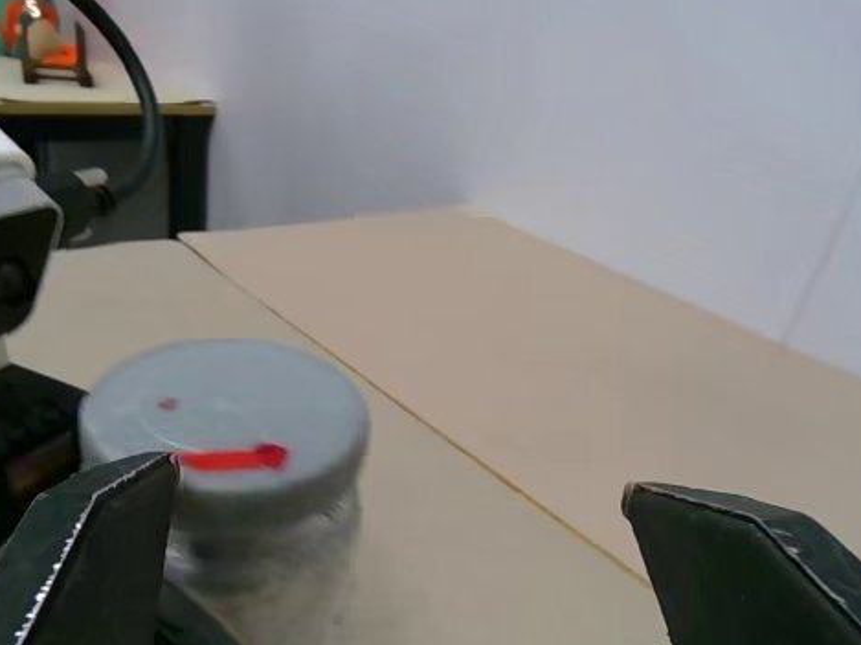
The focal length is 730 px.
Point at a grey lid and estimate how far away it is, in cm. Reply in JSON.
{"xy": [195, 394], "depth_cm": 13.4}
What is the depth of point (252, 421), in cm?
12.5
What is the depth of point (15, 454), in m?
0.155
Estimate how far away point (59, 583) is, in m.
0.064
